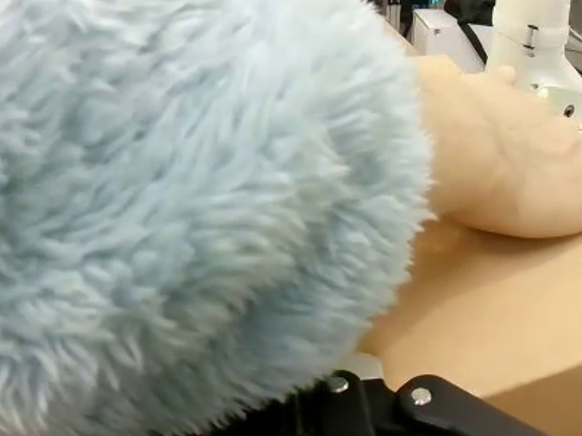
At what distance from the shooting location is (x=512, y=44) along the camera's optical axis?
0.650 meters

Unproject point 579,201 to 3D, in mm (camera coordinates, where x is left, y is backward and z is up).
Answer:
(-119, -197, 5)

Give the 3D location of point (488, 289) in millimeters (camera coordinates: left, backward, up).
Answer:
(-72, -183, -27)

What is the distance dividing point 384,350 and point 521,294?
2.26 inches

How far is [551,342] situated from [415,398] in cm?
8.8

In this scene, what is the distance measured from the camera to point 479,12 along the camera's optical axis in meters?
2.030

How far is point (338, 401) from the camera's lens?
0.340ft

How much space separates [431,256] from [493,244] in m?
0.027

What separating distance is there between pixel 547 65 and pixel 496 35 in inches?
3.30

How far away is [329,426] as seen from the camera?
0.316 ft

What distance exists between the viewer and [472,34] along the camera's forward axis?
1829 mm

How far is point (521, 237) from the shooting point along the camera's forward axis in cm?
20.3

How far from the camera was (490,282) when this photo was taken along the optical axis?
18.6 centimetres

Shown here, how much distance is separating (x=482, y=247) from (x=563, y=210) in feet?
0.121

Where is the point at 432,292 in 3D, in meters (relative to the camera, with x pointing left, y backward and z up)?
(-0.051, -0.184, -0.027)

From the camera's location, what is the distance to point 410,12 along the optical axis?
2307 mm

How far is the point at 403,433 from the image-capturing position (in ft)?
0.324
